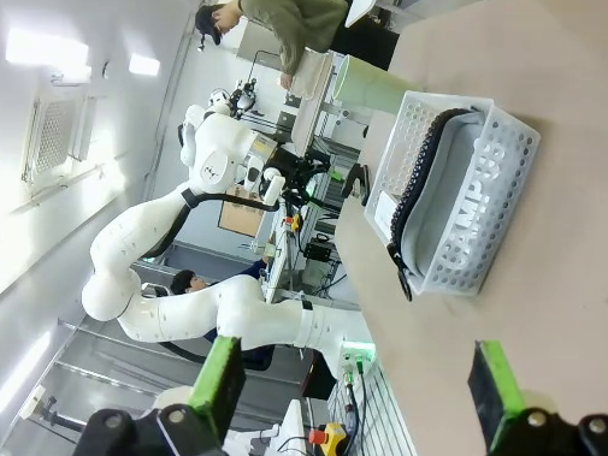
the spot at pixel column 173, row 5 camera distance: 389 cm
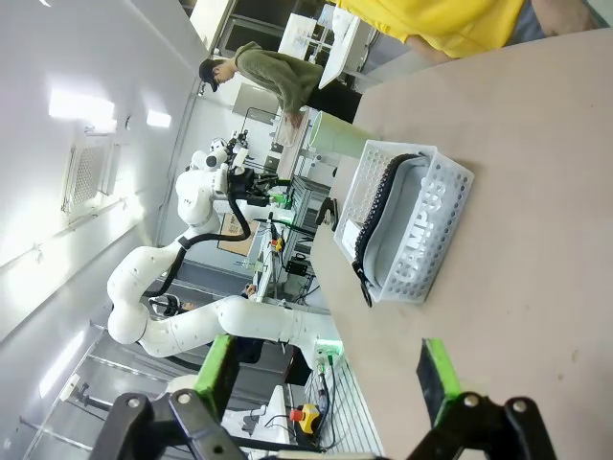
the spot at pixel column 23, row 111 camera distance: 141 cm
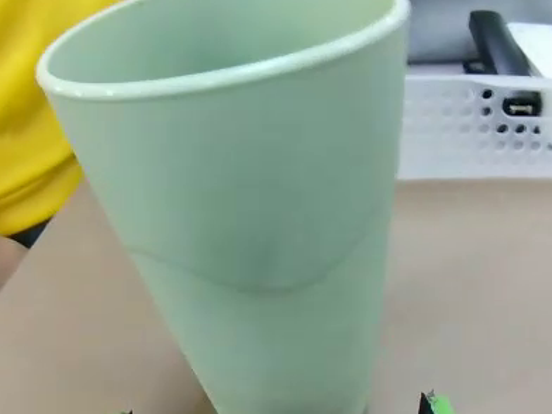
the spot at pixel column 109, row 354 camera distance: 24 cm
